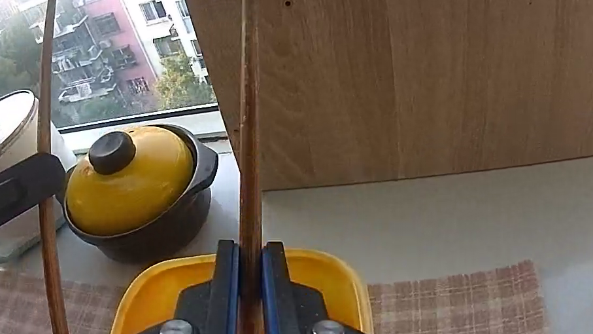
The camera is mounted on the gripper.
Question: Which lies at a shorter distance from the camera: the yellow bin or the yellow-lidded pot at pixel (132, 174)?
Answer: The yellow bin

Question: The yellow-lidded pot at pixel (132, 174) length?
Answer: 14.9 cm

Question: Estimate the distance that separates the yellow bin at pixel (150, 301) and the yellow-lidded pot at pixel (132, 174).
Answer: 17.2 cm

